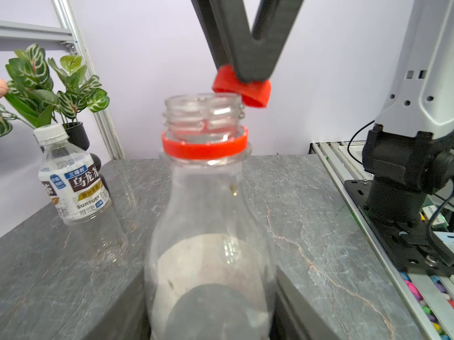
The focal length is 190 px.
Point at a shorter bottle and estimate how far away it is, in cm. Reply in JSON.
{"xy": [68, 175], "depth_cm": 23.5}
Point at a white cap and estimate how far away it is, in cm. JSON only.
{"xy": [51, 133], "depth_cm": 22.9}
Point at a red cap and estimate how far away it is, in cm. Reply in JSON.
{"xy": [254, 91], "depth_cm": 8.4}
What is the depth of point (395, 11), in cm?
44.1
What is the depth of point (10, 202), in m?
0.462
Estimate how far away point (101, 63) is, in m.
0.631
